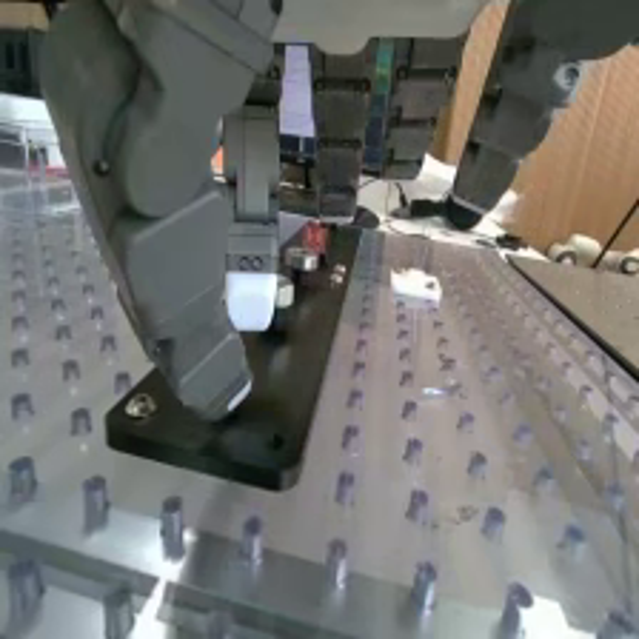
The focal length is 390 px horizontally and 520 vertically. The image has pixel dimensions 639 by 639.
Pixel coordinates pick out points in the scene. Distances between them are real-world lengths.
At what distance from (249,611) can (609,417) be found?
188mm

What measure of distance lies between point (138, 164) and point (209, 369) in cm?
4.8

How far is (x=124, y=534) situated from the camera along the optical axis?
0.107 meters

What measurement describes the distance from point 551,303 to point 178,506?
0.372m

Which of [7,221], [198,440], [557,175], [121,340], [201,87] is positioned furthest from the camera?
[557,175]

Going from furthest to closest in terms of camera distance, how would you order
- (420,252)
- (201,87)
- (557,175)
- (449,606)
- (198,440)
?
(557,175), (420,252), (198,440), (449,606), (201,87)

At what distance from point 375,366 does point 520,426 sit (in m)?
0.071

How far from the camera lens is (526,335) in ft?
0.891

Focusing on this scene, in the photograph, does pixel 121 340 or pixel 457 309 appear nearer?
pixel 121 340

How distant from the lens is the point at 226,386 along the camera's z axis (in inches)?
4.30

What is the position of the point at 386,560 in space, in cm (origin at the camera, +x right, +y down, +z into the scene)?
(1.8, 5.2, 11.0)

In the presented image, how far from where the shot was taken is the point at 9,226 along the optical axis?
0.335 m

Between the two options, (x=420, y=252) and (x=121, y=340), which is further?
(x=420, y=252)

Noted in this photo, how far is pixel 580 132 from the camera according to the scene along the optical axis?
8.210ft

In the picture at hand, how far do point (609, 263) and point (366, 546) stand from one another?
118.93 inches

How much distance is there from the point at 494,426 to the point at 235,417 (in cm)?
11.3

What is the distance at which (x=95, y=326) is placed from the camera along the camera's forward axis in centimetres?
20.5

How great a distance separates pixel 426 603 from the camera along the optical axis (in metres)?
0.100

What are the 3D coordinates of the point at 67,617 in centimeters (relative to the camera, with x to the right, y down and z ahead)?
(-5.8, 5.1, 8.8)

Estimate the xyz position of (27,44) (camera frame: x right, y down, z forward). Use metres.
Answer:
(-0.846, -0.590, 1.110)

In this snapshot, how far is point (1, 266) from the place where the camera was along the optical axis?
25.7 centimetres

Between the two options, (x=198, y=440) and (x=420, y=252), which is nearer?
(x=198, y=440)

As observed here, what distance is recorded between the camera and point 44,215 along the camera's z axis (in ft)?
1.259
